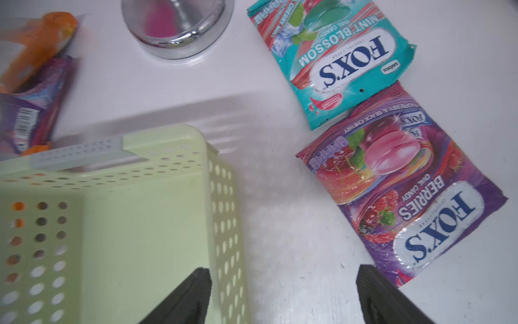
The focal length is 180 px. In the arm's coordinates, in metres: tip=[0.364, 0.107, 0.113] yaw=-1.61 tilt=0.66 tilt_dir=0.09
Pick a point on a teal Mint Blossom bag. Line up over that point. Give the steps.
Teal Mint Blossom bag: at (336, 55)
Going straight down, the gripper lands at: (283, 239)
Offset right in the picture ~ 0.060 m
Offset up in the picture ~ 0.185 m
Picture right, in the arm's axes = (cos(yaw), sin(yaw)) = (cos(-1.61), sin(-1.61)) = (-0.039, -0.999)
Picture up, in the arm's axes = (-sin(yaw), cos(yaw)) = (0.999, -0.039)
Move = offset right * picture right + offset up * picture up = 0.060 * (-0.039, -0.999) + 0.185 * (0.999, -0.039) = (0.182, -0.067) m
Target = tip + move = (0.364, 0.107) + (0.182, -0.067) = (0.546, 0.040) m
Length of the move = sqrt(0.182**2 + (-0.067)**2) = 0.194 m
Lined up before moving (within 0.02 m)? 0.194 >= 0.02, so no
